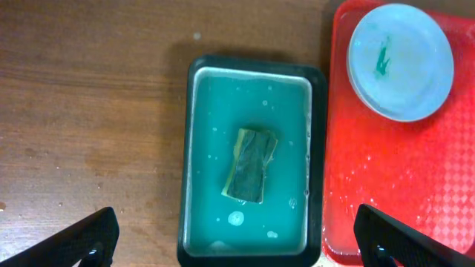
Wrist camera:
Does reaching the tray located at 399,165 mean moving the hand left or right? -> Right
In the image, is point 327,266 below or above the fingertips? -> Below
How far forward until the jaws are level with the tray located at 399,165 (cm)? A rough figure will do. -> 25cm
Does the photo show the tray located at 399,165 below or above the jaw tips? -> Above
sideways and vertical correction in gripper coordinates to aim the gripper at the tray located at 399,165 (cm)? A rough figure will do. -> 26cm to the right; 14cm down
